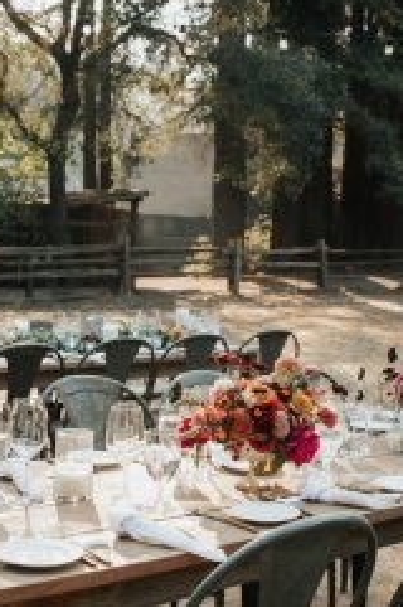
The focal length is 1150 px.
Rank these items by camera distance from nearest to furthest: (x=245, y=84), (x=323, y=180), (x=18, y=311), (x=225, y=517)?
(x=225, y=517)
(x=18, y=311)
(x=245, y=84)
(x=323, y=180)

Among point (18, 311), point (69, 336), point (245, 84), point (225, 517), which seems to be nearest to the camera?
point (225, 517)

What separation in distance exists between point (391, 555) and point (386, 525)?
2610 mm

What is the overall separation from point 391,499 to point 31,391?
4.57 meters

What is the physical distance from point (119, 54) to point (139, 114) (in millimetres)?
2260

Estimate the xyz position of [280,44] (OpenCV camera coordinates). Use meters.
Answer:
(1.85, -6.01, 26.85)

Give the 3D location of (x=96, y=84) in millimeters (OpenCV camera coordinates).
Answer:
(-2066, -4367, 23355)

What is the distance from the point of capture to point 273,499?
137 inches

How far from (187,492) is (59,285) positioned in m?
17.8

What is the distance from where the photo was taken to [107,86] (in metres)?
23.5

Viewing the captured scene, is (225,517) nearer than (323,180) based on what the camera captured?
Yes

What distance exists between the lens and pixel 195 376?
5.16 m

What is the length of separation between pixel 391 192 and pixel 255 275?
137 inches

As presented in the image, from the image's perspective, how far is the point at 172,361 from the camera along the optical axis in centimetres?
786

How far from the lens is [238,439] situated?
11.2ft

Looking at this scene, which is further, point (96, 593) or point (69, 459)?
point (69, 459)

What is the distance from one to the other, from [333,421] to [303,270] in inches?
853

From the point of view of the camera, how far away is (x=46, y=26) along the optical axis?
77.1 ft

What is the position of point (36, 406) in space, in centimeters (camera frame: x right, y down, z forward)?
(-51, 32, 362)

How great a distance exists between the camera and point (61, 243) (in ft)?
76.1

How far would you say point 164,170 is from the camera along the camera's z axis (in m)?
49.0

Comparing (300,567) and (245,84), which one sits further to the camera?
(245,84)

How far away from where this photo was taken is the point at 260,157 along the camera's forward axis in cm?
2425
